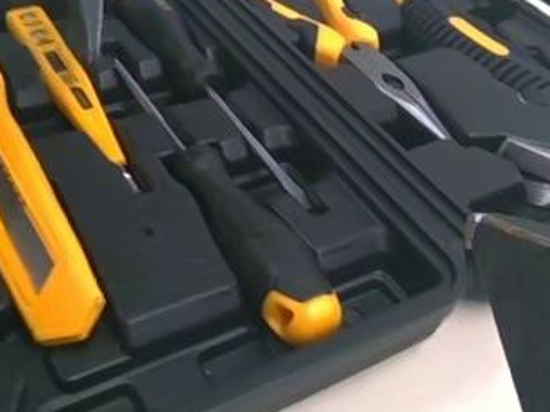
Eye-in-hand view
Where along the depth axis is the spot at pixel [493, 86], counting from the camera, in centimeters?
30.7 centimeters
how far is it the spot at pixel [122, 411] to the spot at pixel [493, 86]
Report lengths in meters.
0.205 meters
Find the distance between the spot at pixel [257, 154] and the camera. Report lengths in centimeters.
26.1 centimeters
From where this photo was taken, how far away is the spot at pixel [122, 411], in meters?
0.194 meters
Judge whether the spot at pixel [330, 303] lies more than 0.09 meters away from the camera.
yes
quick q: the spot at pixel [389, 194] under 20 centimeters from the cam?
no
